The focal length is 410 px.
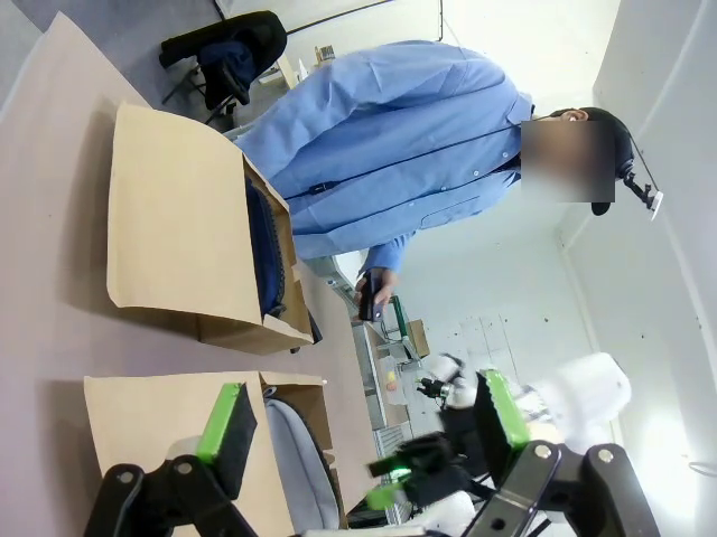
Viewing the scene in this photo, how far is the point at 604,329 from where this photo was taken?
3615mm

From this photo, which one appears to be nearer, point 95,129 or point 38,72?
point 38,72

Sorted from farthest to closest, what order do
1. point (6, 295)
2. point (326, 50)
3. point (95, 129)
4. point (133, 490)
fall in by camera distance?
point (326, 50) → point (95, 129) → point (6, 295) → point (133, 490)

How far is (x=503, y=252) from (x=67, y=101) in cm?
447.1

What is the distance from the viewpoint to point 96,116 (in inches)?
13.08

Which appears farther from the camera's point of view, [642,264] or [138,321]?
[642,264]

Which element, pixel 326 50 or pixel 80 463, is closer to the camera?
pixel 80 463

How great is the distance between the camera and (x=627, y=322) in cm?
317.6

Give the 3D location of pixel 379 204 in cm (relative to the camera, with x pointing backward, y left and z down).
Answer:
(-84.9, -4.4, -14.8)

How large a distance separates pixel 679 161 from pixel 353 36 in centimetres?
262.0

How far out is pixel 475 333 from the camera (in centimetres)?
401.3

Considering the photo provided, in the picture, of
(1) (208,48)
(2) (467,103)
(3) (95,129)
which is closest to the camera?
(3) (95,129)

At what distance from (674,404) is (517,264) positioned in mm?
2289

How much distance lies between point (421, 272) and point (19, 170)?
14.033 ft

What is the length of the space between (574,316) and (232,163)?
4.267 m

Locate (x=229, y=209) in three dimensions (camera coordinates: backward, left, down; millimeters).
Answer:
(-440, 146, -73)

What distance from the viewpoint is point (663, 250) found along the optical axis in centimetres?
253.5

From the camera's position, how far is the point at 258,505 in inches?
12.68

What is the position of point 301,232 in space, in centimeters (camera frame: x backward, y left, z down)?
(-90.2, 12.6, -9.5)

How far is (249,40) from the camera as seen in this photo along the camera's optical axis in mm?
1833

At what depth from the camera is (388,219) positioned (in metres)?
0.891

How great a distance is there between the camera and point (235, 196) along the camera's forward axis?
46.3 centimetres

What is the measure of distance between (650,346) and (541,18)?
9.247 feet
